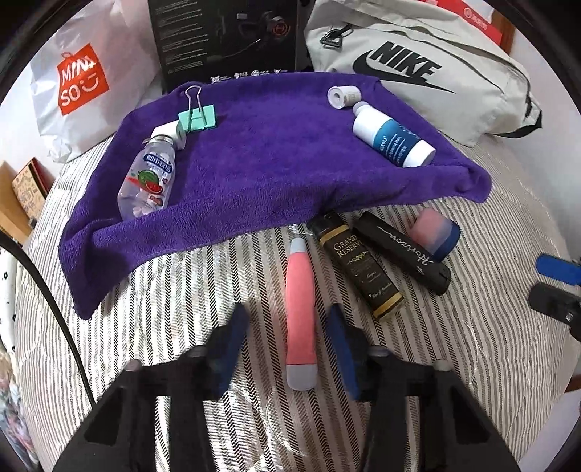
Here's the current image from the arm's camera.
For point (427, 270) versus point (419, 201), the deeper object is point (419, 201).
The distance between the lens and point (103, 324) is 117 mm.
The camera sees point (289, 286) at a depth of 129 mm.
